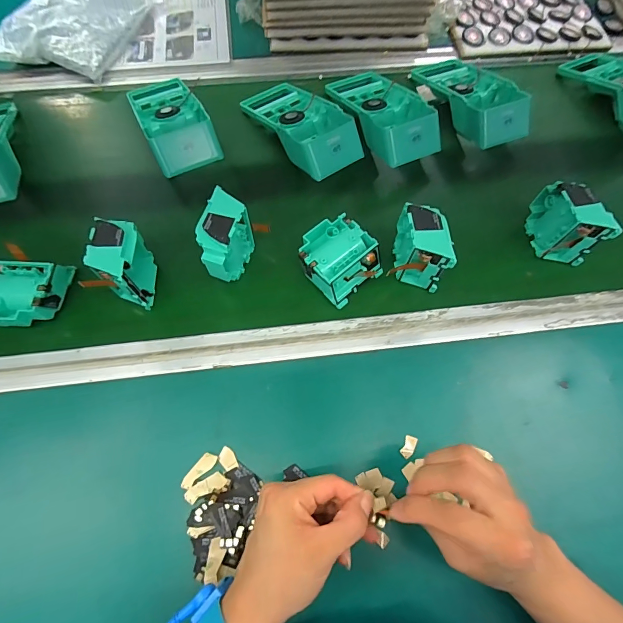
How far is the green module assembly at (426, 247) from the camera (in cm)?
40.3
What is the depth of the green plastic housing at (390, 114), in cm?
50.6
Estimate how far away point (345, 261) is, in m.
0.40
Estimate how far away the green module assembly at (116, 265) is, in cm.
39.2
